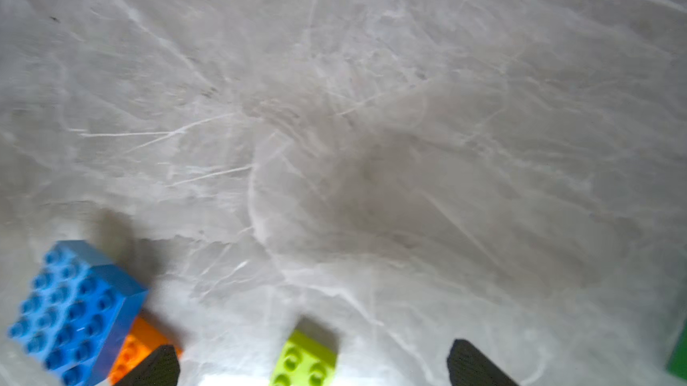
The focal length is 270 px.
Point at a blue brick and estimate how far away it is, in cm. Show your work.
Position in the image: (79, 309)
Edge pixels: (30, 292), (124, 338)
Size in pixels = √((124 − 30)² + (338 − 292)²) = 105 px
Real size ≈ 6.8 cm
Distance = focal length × real size ÷ size in pixels = 270 × 6.8 ÷ 105 = 17.5 cm
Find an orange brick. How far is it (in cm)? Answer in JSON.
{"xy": [143, 341], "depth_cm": 18.0}
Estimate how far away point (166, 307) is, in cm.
19.5
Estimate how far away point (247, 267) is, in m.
0.18
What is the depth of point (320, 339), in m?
0.17
